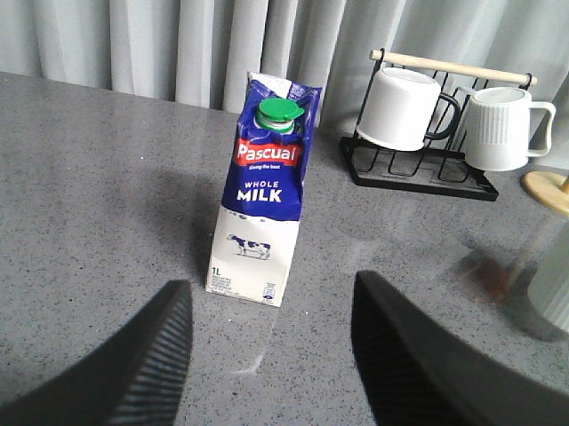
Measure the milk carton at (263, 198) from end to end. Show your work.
Actual size: about 20.5 cm
Opposite edges: (242, 298), (288, 81)
Apparent size = sqrt((288 - 242)^2 + (298 - 81)^2) = 222 px
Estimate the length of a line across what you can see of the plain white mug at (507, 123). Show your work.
Actual size: about 11.6 cm
Opposite edges: (507, 87), (507, 169)
Apparent size = 169 - 87 = 82 px
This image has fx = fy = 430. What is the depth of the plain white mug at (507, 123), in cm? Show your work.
Depth = focal length * actual size / apparent size = 430 * 11.6 / 82 = 60.8 cm
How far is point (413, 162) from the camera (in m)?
0.73
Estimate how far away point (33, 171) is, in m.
0.53
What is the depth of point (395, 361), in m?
0.09
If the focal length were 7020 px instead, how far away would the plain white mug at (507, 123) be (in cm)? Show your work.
Depth = focal length * actual size / apparent size = 7020 * 11.6 / 82 = 993.1 cm
